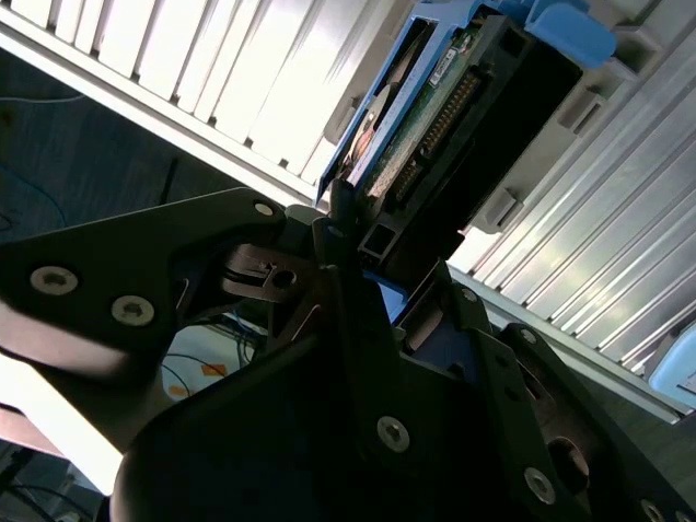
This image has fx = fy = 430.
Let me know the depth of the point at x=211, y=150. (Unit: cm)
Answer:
I'd estimate 43.4 cm.
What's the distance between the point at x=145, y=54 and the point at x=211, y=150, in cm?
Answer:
Straight line: 10.2 cm.
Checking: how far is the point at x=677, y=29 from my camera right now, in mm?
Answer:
It's about 362 mm away.
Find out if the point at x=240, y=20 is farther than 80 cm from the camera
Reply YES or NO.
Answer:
NO
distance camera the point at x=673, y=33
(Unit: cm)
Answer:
It's about 36.4 cm away.
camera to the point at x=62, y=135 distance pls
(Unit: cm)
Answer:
Somewhere near 127.1 cm.
